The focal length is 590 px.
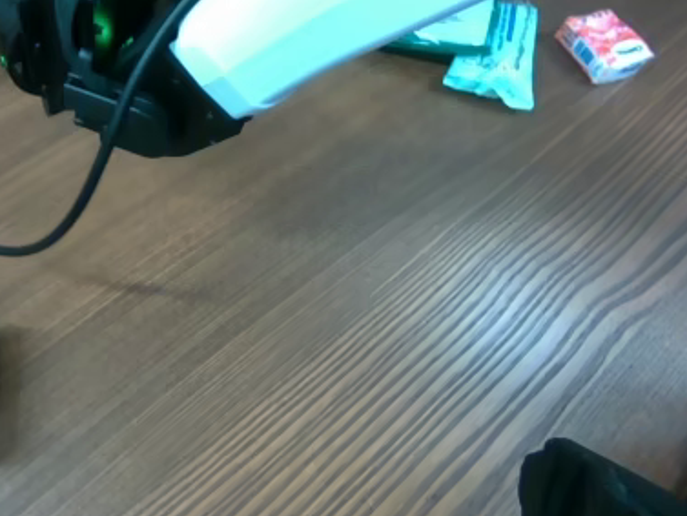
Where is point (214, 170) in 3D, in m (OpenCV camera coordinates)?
(-0.107, -0.072, 0.479)

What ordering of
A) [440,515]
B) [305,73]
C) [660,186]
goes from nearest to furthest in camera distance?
[305,73], [440,515], [660,186]

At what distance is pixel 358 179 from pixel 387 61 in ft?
0.495

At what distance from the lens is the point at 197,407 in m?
0.379

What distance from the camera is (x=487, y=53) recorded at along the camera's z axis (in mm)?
558

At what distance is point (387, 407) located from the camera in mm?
404

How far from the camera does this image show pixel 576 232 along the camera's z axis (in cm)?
51.1

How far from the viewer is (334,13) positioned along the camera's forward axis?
221 millimetres

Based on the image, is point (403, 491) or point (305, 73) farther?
point (403, 491)

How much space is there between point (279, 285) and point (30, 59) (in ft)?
0.762

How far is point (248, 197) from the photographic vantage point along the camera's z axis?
1.545 feet

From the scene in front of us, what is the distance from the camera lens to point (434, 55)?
58.6 cm

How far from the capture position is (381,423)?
0.398 meters

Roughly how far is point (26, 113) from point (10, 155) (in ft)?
0.156

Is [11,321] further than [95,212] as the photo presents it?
No

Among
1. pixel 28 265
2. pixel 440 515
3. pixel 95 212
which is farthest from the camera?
pixel 95 212

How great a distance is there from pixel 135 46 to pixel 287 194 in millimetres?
235

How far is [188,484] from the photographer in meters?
0.354

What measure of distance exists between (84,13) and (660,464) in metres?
0.440

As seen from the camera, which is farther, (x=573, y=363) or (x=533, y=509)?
(x=573, y=363)

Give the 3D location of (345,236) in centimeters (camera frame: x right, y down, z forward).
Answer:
(0.0, -1.7, 46.9)

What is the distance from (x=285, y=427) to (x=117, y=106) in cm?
22.9

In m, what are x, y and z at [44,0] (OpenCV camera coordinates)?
(-0.130, -0.112, 0.240)
